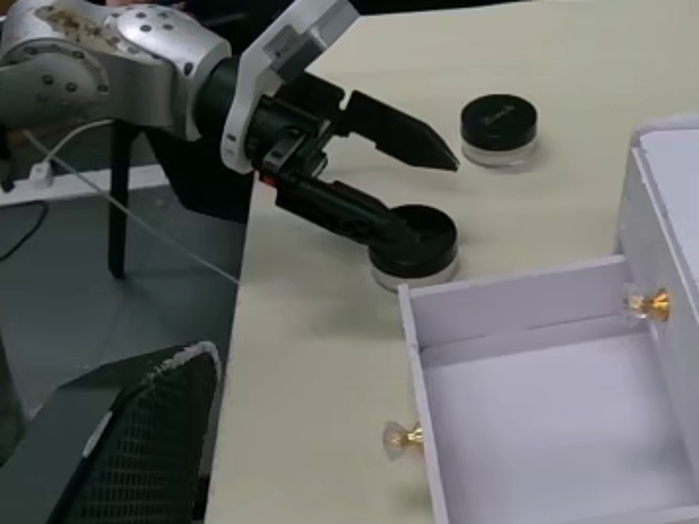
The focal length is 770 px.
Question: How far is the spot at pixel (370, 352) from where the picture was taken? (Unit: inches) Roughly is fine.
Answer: 16

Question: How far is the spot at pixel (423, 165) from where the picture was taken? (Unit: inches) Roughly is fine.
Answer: 18

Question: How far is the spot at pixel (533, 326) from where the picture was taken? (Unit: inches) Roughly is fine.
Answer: 15

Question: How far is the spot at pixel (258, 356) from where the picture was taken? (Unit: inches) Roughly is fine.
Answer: 16

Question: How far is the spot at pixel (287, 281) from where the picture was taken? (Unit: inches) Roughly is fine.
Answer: 18

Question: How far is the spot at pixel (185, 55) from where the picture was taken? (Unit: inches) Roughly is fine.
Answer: 16

